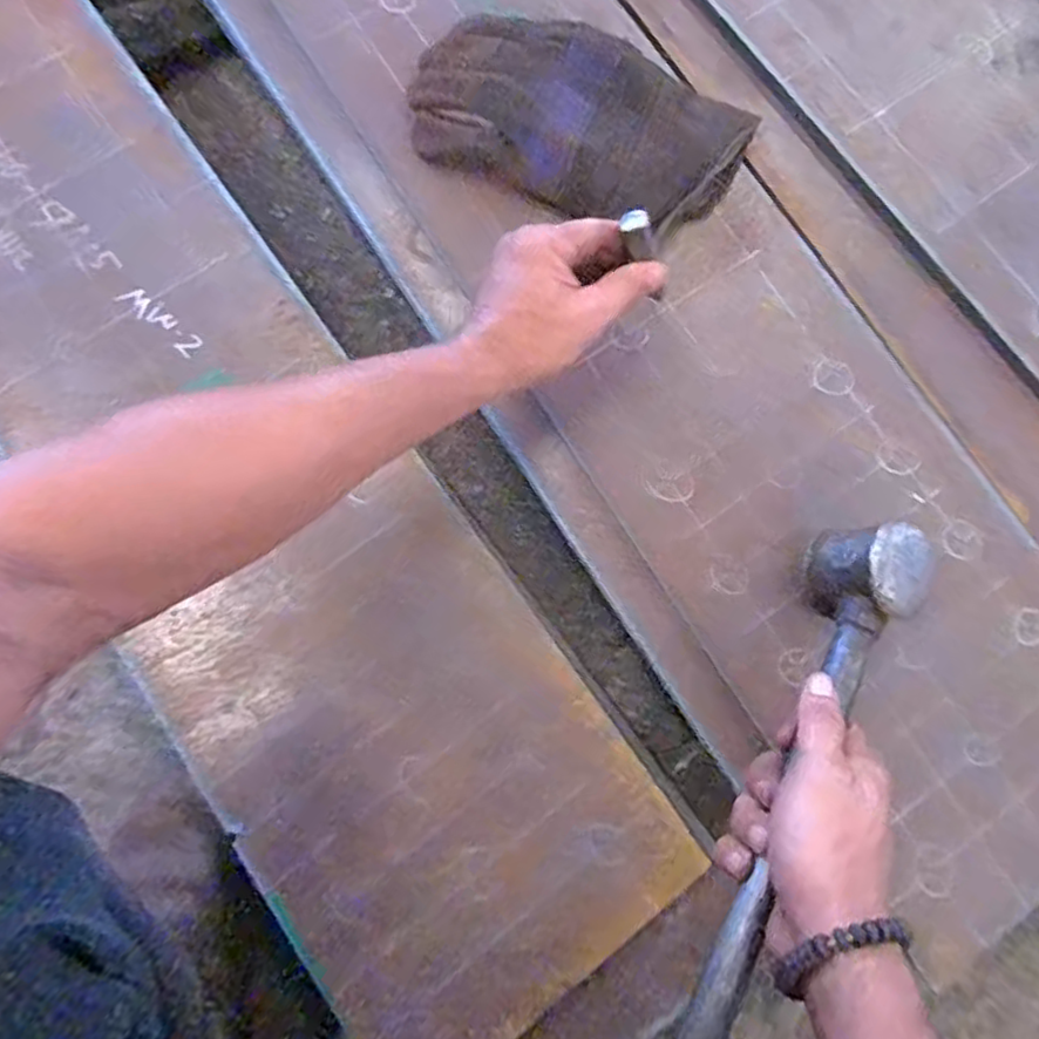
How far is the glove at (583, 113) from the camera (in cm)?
53.0
